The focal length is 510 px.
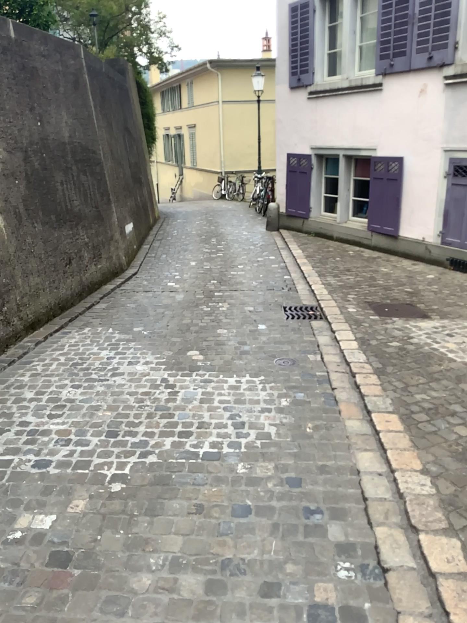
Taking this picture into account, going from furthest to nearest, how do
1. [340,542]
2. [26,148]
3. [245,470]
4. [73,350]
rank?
1. [26,148]
2. [73,350]
3. [245,470]
4. [340,542]

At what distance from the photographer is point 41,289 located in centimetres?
472

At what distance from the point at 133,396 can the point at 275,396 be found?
3.01 ft

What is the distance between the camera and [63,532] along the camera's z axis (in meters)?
2.13

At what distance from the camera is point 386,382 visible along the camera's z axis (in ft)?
11.4

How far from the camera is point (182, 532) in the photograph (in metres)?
2.14

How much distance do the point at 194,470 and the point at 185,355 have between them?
1.52 metres

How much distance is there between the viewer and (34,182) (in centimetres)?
472

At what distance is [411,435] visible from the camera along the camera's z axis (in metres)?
2.81

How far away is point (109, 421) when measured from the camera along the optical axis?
3.02m

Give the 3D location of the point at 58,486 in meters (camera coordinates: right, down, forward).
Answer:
(-0.82, 0.86, 2.42)

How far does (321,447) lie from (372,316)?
7.91ft

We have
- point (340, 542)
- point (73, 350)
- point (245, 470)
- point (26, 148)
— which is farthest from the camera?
point (26, 148)

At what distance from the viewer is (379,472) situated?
8.27 ft

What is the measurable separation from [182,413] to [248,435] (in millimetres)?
464

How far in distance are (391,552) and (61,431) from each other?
6.06 ft

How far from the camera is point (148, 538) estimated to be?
6.91 feet

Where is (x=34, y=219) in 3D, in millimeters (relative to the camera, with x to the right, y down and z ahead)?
(-1799, -776, 4660)

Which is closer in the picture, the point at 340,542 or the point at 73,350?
the point at 340,542

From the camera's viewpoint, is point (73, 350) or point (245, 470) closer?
point (245, 470)

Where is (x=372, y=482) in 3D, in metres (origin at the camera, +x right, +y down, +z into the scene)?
(0.67, 0.85, 2.46)

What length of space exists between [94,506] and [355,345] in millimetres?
2498
